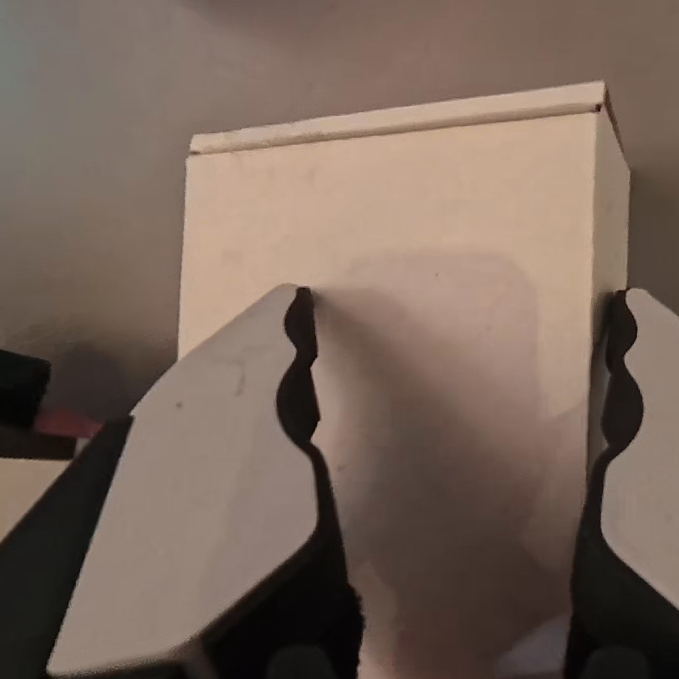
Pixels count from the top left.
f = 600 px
(1) In the actual world, the box lid at column 407, row 211 is how far from the point at column 115, row 467?
Solution: Approx. 0.077 m.
(2) Which has more distance from the camera: the point at column 252, row 40 or the point at column 603, row 195?
Solution: The point at column 252, row 40.
(3) If I'm looking through this camera, how far away is the box lid at column 407, row 211?
Solution: Approx. 0.133 m.
(4) whether the point at column 512, row 425 is farther from the viewer than the point at column 115, row 467
Yes or no?
Solution: Yes.
(5) From the camera, how far is the point at column 291, row 563?
Solution: Approx. 0.071 m.
(6) Camera-to-point at column 195, row 29 range?
Solution: Approx. 0.238 m.
